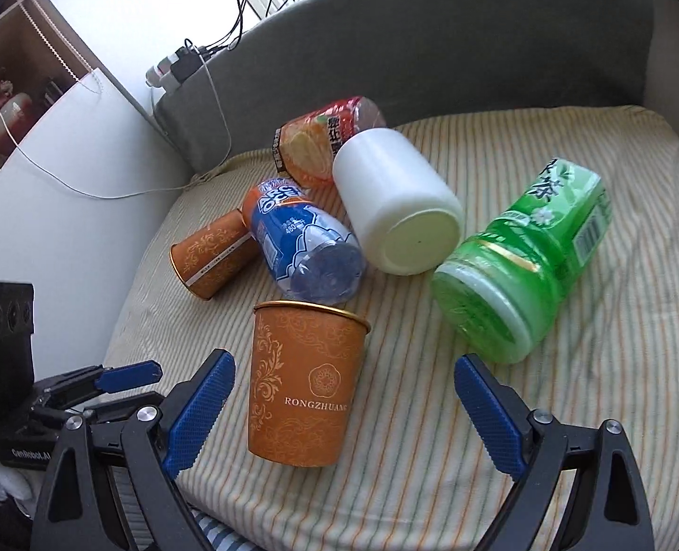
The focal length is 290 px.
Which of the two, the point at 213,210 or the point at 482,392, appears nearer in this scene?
the point at 482,392

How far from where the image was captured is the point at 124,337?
37.8 cm

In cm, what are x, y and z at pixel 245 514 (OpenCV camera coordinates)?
(-7.0, 17.6, 15.1)

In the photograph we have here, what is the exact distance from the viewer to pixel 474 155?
23.7 centimetres

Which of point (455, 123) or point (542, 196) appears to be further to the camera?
point (455, 123)

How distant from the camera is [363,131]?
0.678 feet

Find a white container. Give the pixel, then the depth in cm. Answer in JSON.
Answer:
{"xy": [398, 208], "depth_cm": 15.7}

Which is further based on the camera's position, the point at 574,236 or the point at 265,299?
the point at 265,299

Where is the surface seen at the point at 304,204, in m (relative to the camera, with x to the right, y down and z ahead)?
(-0.027, -0.055, 0.221)

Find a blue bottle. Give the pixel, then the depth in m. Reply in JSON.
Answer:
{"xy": [303, 245], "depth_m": 0.181}

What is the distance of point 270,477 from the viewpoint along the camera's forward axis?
166 millimetres

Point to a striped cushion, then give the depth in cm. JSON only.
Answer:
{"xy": [427, 440], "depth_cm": 14.0}

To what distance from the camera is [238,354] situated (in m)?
0.242

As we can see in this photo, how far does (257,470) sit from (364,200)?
205 mm

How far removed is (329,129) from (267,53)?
21.1cm

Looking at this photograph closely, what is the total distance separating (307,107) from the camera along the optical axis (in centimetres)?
37.0

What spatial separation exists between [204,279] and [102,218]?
0.401m

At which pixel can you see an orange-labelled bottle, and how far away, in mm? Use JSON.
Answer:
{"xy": [321, 139], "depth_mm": 236}

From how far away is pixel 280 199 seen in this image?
23.0cm

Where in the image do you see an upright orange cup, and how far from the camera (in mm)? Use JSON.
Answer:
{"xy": [304, 387], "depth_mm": 135}

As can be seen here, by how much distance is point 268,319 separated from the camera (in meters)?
0.149

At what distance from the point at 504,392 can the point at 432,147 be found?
0.856 feet

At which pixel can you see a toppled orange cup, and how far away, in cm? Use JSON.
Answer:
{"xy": [211, 257], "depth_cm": 26.4}
